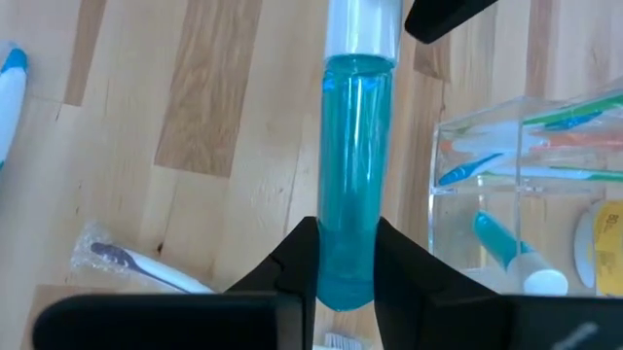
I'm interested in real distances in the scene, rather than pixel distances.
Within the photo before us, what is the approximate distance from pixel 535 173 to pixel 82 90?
292mm

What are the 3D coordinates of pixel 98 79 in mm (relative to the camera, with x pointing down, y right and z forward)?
(-57, -125, 185)

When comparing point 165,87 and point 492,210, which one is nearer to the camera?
point 165,87

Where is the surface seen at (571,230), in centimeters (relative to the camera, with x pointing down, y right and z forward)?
(5.6, 26.6, 31.9)

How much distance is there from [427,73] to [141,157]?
9.06 inches

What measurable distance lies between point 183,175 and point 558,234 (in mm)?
350

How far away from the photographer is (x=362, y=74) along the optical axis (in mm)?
87

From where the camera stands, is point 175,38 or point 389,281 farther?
point 175,38

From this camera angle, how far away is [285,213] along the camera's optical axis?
0.218 metres

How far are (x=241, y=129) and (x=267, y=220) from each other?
0.207 ft

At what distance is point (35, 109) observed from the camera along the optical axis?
17.3 centimetres

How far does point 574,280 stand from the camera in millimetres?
315

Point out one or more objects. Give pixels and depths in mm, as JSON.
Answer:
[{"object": "teal tube", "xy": [354, 166], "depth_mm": 88}]

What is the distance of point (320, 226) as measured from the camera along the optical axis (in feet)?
0.307

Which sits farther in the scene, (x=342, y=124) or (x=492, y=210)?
(x=492, y=210)

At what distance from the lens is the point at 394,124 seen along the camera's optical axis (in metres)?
0.254

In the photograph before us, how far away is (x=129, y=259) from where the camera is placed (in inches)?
6.97

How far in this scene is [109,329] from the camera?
0.036 meters
